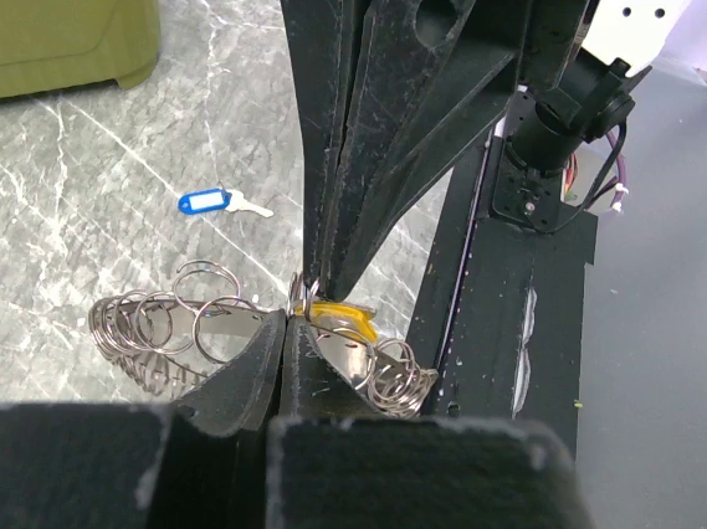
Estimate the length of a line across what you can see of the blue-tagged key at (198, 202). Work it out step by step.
Real size ≈ 5.0 cm
Edge pixels: (178, 206), (230, 196)
Size in pixels = √((230 - 178)² + (206 - 196)²) = 53 px
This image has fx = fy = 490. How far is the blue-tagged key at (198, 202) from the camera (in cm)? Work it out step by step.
Distance = focal length × real size / size in pixels = 490 × 5.0 / 53 = 46.2 cm
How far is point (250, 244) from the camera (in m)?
0.45
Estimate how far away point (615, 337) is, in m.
0.44
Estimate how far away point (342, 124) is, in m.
0.11
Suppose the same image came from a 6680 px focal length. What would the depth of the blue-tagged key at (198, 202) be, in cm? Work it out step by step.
Distance = focal length × real size / size in pixels = 6680 × 5.0 / 53 = 630.2 cm
